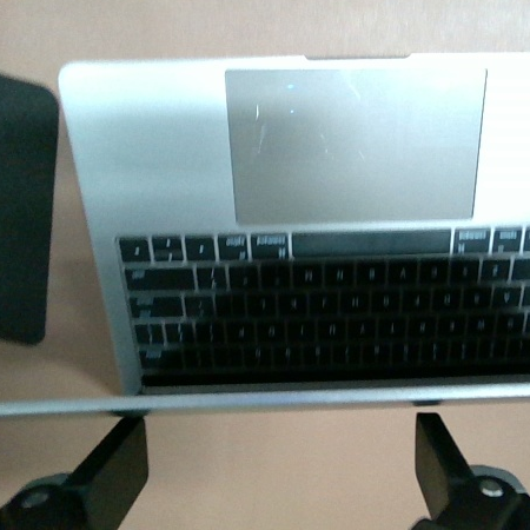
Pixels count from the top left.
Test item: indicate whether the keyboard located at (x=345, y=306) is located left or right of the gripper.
Right!
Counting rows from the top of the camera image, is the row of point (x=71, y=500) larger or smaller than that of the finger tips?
The row number is larger for point (x=71, y=500).
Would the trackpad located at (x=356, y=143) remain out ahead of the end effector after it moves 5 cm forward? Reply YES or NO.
YES.
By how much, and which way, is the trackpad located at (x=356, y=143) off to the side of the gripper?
About 3.4 cm right.
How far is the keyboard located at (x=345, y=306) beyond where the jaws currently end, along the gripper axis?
The keyboard located at (x=345, y=306): 11.7 cm.
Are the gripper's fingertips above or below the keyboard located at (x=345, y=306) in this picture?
In the picture, the gripper's fingertips are below the keyboard located at (x=345, y=306).
